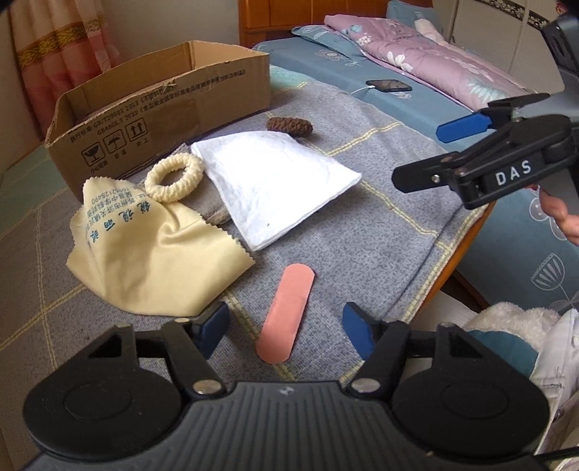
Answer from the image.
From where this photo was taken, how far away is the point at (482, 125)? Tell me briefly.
Depth: 17.5 cm.

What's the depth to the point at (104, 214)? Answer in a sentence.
Its depth is about 15.2 cm.

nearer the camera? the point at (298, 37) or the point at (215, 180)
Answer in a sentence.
That's the point at (215, 180).

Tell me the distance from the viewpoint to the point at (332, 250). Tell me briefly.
Somewhere near 18.9 cm.

